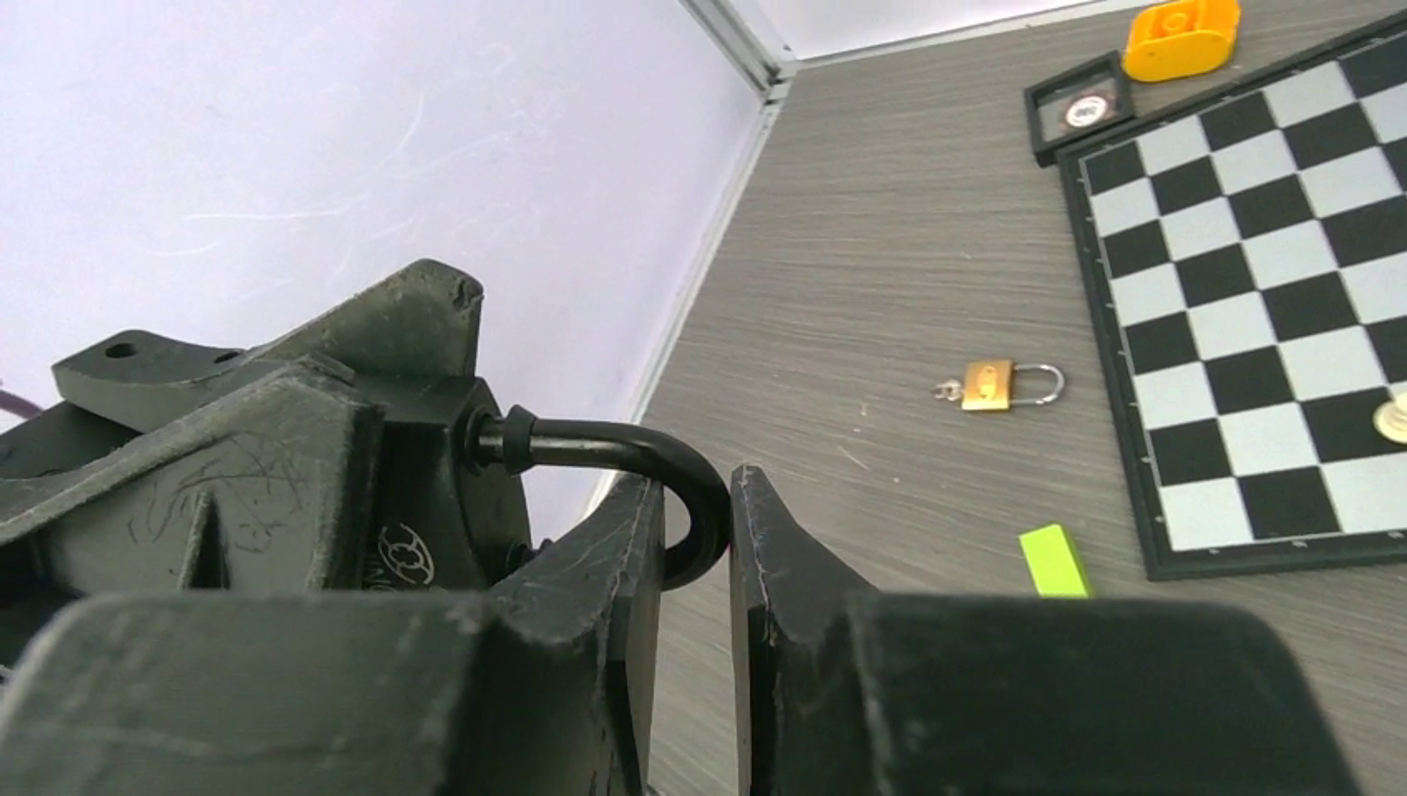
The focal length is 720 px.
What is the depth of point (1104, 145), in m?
0.50
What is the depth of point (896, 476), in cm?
52.2
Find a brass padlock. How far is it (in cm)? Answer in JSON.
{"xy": [984, 390], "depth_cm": 49.5}
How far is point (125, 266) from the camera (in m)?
0.48
